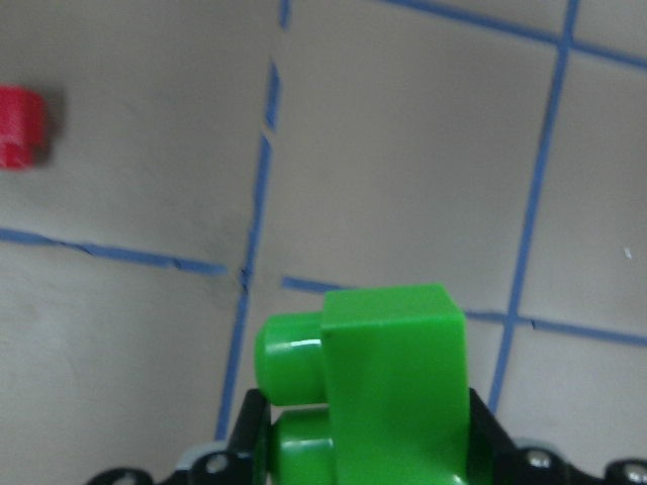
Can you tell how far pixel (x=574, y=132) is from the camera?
Looks like 41.3 cm.
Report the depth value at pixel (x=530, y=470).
That's 10.4 cm.
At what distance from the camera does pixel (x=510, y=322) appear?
About 42.3 cm.
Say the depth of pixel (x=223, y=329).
Roughly 39.9 cm.
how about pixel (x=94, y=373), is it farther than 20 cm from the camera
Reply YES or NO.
YES
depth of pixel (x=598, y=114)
About 41.4 cm from the camera.
